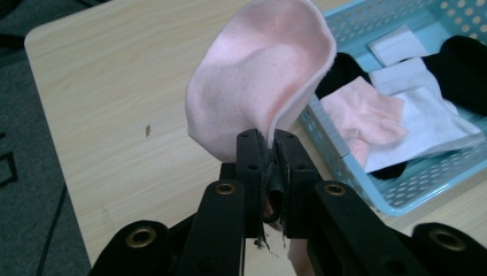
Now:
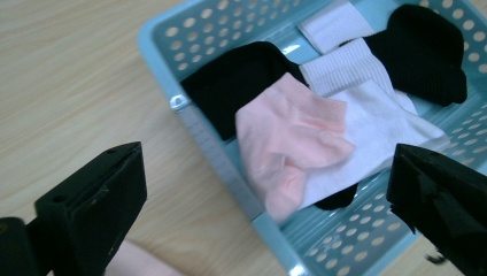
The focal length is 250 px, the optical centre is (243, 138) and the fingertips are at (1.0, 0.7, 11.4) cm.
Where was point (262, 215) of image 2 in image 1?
[350, 155]
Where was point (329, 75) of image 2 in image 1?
[390, 81]
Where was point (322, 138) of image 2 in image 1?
[383, 124]
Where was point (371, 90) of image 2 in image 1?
[424, 93]
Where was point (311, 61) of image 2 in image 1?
[378, 70]
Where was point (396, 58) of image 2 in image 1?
[447, 74]
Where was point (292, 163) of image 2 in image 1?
[360, 137]
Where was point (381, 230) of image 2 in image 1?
[426, 184]
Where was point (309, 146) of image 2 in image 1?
[373, 129]
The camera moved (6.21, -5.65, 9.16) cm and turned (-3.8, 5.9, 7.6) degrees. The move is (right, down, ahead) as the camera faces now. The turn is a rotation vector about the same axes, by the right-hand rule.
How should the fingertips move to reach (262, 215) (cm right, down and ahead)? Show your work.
Same point in image 1: (350, 155)
Lens distortion: small
Corrected for the turn = (350, 155) rotated by (3.8, -5.9, -7.6) degrees = (321, 126)
Shift in y = 126 - 215 = -89 px
Pixels from centre = 126 - 138 = -12 px
Depth = (focal length * move down - pixels from centre * move ahead) / shift = (250 * (-5.65) - (-12) * 9.16) / (-89) = (-1412.5 - (-109.92)) / (-89) = -1302.58 / (-89) = 14.6 cm
Right of the camera = (x - centre x) * depth / focal length = (262 - 243) * 14.6 / 250 = 1.1 cm
Down from the camera = (y - centre y) * depth / focal length = (215 - 138) * 14.6 / 250 = 4.5 cm
Offset = (right, down, depth) - fingertips = (1.1, 4.5, 14.6) - (1.0, 0.7, 11.4) = (0.1, 3.8, 3.2) cm
Between the fingers? no
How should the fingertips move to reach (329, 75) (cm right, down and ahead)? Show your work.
Same point in image 1: (390, 81)
Lens distortion: small
Corrected for the turn = (390, 81) rotated by (3.8, -5.9, -7.6) degrees = (350, 50)
Shift in y = 50 - 75 = -25 px
Pixels from centre = 50 - 138 = -88 px
Depth = (focal length * move down - pixels from centre * move ahead) / shift = (250 * (-5.65) - (-88) * 9.16) / (-25) = (-1412.5 - (-806.08)) / (-25) = -606.42 / (-25) = 24.3 cm
Right of the camera = (x - centre x) * depth / focal length = (329 - 243) * 24.3 / 250 = 8.4 cm
Down from the camera = (y - centre y) * depth / focal length = (75 - 138) * 24.3 / 250 = -6.1 cm
Offset = (right, down, depth) - fingertips = (8.4, -6.1, 24.3) - (1.0, 0.7, 11.4) = (7.4, -6.8, 12.9) cm
Between the fingers? no
